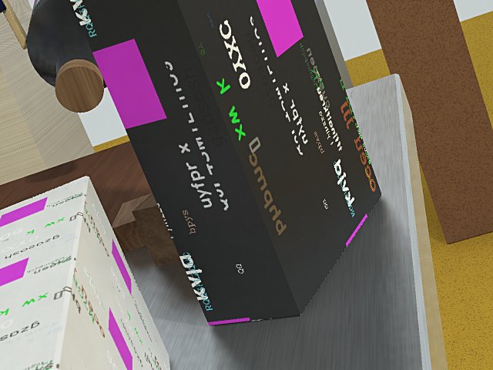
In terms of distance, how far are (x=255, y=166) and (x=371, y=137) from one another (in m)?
0.18

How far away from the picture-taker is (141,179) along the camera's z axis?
55.7 cm

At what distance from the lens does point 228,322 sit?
1.051 feet

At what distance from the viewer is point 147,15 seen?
0.28 m

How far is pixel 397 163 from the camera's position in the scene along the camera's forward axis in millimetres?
415

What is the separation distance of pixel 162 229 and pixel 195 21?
0.13 metres

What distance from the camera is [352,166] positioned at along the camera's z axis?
36.2cm

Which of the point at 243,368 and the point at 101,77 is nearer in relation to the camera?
the point at 243,368

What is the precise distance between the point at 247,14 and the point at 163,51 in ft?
0.13

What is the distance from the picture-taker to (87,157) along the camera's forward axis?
679 mm

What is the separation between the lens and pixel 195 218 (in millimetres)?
307

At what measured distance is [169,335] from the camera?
13.02 inches

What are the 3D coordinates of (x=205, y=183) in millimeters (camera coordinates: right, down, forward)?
(-13, -1, 299)

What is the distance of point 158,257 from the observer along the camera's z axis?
0.40m

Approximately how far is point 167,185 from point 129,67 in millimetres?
41

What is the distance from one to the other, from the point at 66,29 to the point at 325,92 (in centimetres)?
33.0

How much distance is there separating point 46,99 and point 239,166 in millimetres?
2058

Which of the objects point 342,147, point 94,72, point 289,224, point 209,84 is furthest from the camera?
point 94,72

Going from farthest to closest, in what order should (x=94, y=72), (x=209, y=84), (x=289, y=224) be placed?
(x=94, y=72)
(x=289, y=224)
(x=209, y=84)

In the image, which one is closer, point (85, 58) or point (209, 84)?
point (209, 84)

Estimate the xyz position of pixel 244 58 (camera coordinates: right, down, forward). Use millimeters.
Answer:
(-1, -41, 304)

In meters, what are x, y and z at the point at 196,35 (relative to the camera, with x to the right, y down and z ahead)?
(-0.015, -0.045, 0.281)
